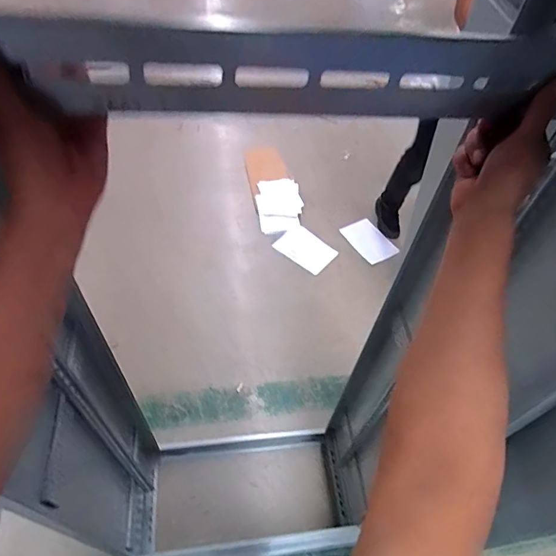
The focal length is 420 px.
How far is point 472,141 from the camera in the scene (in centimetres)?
43.0

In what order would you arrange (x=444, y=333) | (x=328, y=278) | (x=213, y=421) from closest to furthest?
(x=444, y=333)
(x=213, y=421)
(x=328, y=278)

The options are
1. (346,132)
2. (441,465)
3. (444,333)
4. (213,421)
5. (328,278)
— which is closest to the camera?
(441,465)

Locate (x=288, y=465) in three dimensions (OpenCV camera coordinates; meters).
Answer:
(0.040, 0.678, 1.497)

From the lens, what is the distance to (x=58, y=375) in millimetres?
719

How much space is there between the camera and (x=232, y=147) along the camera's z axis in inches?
101.57

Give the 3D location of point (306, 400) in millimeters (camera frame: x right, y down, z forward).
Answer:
(117, 499, 1693)

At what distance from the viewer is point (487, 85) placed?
0.39m

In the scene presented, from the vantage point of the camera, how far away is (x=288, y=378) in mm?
1826

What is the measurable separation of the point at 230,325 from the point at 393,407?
5.523 feet

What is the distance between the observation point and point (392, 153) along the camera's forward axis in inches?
95.31

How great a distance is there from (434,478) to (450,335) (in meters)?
0.12

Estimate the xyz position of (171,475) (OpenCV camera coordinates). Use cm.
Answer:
(-37.7, 69.9, 147.3)

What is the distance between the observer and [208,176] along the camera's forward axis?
2.41 m

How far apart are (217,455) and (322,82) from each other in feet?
4.70

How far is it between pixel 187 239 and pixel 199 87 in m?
1.88

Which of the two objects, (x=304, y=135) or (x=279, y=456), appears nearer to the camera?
(x=279, y=456)

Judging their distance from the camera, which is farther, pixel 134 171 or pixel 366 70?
pixel 134 171

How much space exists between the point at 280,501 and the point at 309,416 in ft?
1.09

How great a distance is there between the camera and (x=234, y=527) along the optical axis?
1.41m

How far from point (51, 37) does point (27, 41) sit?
16 millimetres

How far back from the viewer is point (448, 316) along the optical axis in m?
0.37

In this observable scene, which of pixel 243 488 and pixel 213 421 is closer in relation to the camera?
pixel 243 488
